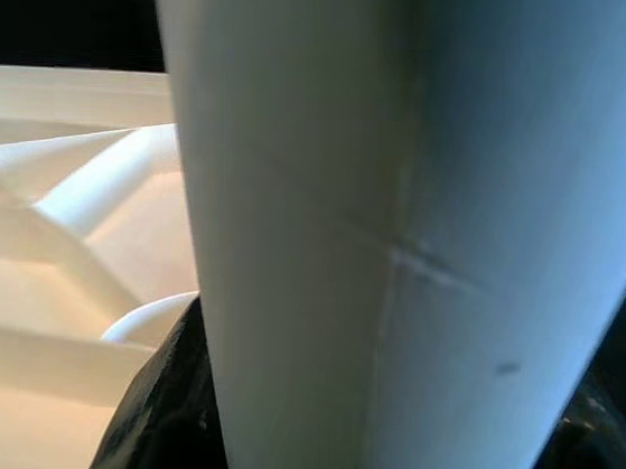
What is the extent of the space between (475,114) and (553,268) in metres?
0.021

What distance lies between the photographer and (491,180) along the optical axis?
4.5 cm

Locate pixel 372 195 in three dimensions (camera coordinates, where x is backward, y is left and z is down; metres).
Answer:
(-0.047, -0.006, -0.004)

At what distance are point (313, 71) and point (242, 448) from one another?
0.048 m

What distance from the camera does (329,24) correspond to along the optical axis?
4.2cm

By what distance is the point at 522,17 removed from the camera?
0.132 feet

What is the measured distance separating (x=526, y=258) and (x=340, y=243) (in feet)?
0.067

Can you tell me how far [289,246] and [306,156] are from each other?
11mm

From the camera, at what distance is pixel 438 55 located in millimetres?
41

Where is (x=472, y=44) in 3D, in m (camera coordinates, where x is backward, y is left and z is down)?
(-0.041, -0.014, -0.017)

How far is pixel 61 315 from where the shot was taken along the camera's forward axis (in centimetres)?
15.2

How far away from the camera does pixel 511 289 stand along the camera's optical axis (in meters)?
0.051

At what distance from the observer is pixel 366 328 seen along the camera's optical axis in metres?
0.052

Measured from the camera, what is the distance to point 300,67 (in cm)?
4.4

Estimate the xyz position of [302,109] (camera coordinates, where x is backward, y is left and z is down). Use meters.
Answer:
(-0.046, 0.001, -0.013)

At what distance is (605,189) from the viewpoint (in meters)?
0.050

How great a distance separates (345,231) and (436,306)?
13mm
